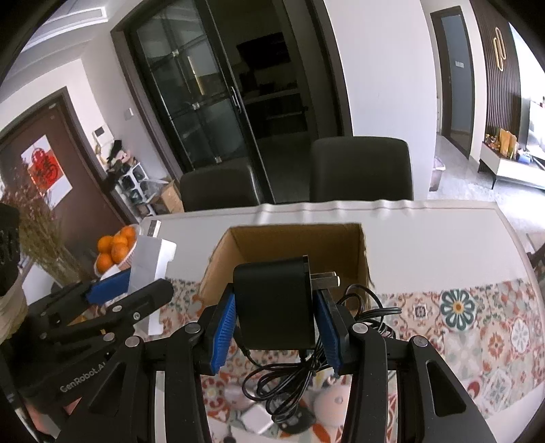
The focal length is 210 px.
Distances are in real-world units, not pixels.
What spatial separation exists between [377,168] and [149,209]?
201.7cm

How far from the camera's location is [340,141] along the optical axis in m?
0.664

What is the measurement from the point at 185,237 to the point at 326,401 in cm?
62.4

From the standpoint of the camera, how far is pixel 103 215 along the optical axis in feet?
5.390

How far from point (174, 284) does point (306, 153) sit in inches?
95.65

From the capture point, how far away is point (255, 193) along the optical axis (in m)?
0.704

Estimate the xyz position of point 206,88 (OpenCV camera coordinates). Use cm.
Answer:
(-50.5, -108.3, 121.5)

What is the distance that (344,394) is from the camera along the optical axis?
9.05 inches

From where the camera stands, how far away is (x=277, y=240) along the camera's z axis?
14.38 inches

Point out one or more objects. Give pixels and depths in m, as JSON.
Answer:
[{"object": "black power adapter", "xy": [272, 303], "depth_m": 0.105}]

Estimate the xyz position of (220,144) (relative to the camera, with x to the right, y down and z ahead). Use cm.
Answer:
(-44.7, -74.2, 157.4)

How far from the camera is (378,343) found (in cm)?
6.2

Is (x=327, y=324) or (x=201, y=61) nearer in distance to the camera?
(x=327, y=324)

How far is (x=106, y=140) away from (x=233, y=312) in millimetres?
2374

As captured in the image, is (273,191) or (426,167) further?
(273,191)

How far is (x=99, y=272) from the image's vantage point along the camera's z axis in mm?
518

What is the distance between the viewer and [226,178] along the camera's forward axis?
0.722m

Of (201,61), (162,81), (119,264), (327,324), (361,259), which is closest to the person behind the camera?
(327,324)
